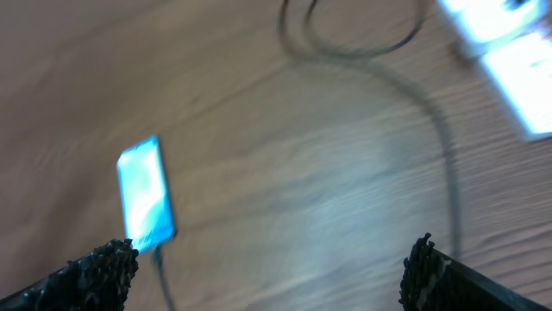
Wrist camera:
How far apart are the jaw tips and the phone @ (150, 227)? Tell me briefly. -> 34.0 cm away.
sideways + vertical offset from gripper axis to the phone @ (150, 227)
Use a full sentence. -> It's 17.1 cm to the left and 17.9 cm down in the gripper's frame.
